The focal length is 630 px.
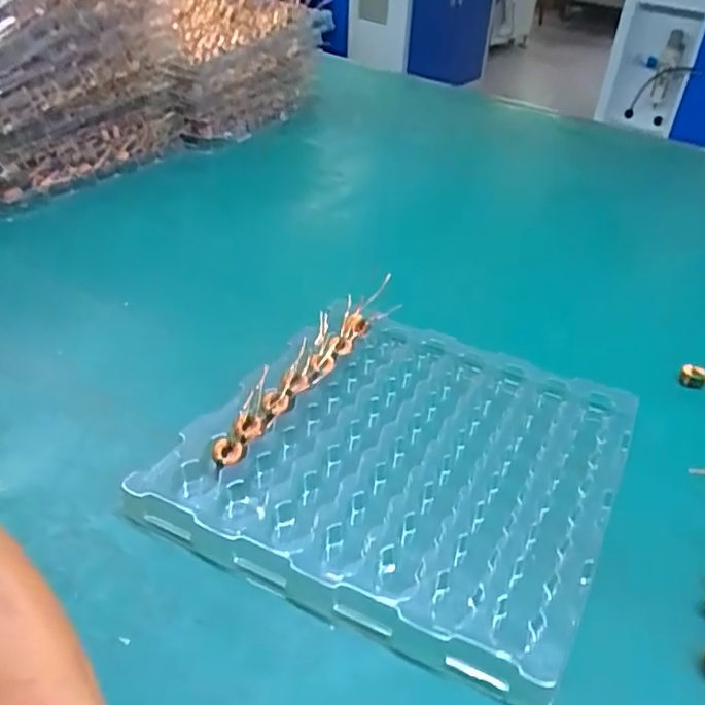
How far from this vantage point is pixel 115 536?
396mm

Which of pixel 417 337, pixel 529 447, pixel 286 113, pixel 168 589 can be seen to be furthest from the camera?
pixel 286 113

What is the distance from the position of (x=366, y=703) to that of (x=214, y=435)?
0.212 metres

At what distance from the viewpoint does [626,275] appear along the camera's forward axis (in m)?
1.251

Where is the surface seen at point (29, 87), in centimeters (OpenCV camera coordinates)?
(-34.2, -27.7, 74.1)

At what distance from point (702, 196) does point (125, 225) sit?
0.941 meters

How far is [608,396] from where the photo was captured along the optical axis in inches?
20.13

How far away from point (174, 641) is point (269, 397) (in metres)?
0.193

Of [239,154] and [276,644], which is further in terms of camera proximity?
[239,154]

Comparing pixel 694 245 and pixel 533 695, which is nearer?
pixel 533 695

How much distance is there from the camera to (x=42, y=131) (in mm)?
773

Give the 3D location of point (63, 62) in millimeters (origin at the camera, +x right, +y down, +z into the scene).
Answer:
(-321, -320, 780)

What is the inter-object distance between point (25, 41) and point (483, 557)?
704 millimetres

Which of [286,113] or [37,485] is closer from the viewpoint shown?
[37,485]

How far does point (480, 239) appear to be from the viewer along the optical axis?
50.66 inches

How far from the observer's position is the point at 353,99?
1.148 meters

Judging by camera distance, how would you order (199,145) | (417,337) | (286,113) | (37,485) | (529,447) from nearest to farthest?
(37,485) < (529,447) < (417,337) < (199,145) < (286,113)

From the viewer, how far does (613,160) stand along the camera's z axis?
3.632 feet

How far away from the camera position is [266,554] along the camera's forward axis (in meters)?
0.376

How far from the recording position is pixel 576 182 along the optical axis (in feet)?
3.802

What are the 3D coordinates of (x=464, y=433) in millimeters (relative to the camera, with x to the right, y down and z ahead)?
(87, 64, 477)

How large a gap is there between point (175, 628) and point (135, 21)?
0.755 metres

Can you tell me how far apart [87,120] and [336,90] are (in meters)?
0.487
